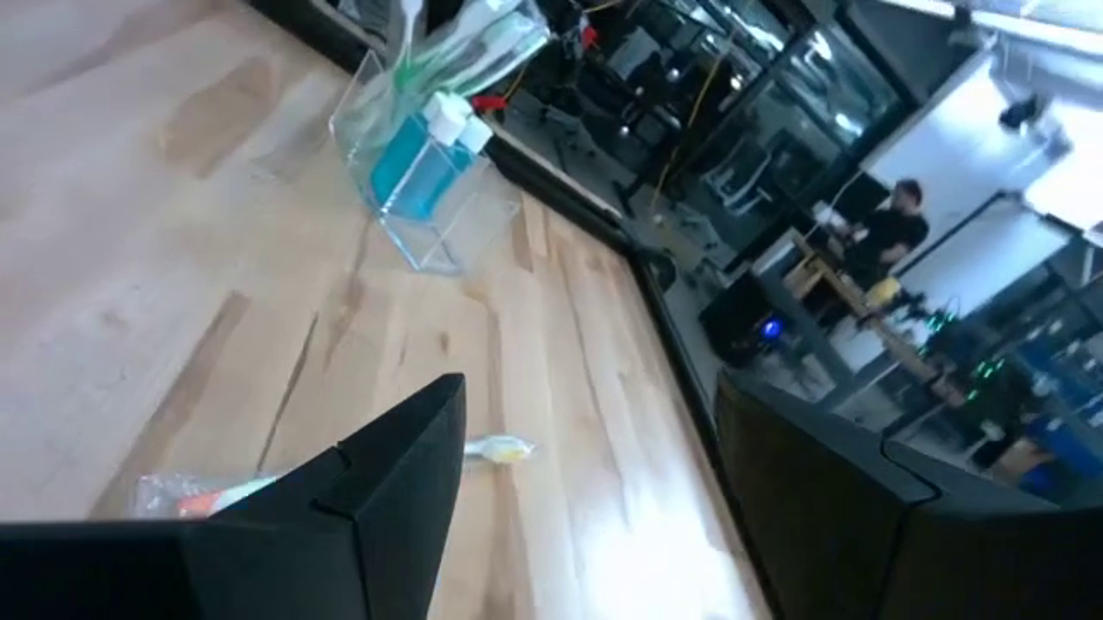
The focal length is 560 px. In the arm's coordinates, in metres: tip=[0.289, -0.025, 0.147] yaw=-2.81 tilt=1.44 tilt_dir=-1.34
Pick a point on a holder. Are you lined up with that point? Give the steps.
Holder: at (442, 240)
Spot straight below the gripper: below the picture
Gap right in the picture ≈ -0.013 m
Gap up in the picture ≈ 0.355 m
Picture right, in the arm's axes = (cos(yaw), sin(yaw)) = (cos(-2.81), sin(-2.81)) = (-0.946, -0.326)
Picture up, in the arm's axes = (-sin(yaw), cos(yaw)) = (0.326, -0.946)
Move = gap right · picture right + gap up · picture up = -0.013 · (-0.946, -0.326) + 0.355 · (0.326, -0.946) = (0.128, -0.332) m
Target = tip + move = (0.289, -0.025) + (0.128, -0.332) = (0.417, -0.357) m
Distance to move = √(0.128² + (-0.332)²) = 0.356 m
Lined up (within 0.02 m)? 0.356 ≥ 0.02, so no
